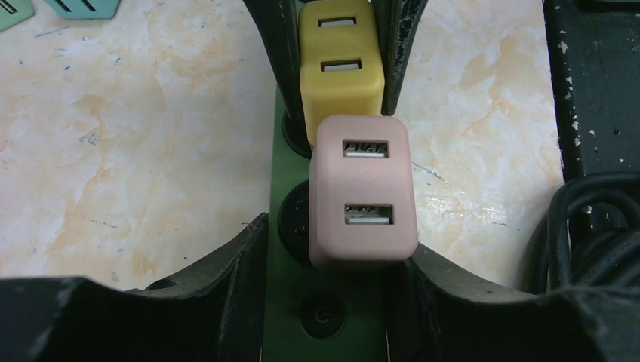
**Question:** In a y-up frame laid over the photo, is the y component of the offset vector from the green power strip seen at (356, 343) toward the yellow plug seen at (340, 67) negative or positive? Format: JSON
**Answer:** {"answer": "positive"}

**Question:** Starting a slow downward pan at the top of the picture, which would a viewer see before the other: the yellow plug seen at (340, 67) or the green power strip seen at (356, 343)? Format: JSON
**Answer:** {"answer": "the yellow plug"}

